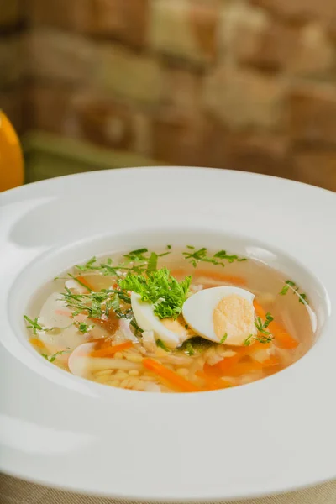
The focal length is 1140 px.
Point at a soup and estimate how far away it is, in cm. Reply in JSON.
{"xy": [170, 321], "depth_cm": 60.9}
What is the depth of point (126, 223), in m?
0.684
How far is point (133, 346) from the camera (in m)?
0.602
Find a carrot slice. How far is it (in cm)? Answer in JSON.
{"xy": [170, 376], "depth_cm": 57.3}
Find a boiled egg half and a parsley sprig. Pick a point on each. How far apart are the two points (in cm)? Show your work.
Boiled egg half: at (222, 314), depth ~ 60.9 cm
Parsley sprig: at (159, 291), depth ~ 61.7 cm
Offset across the image ~ 3.6 cm
Depth offset = 61.7 - 60.9 = 0.8 cm
Straight-line distance = sqrt(offset across the image**2 + depth offset**2) = sqrt(3.6**2 + 0.8**2) = 3.7 cm
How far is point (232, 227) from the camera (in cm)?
68.3
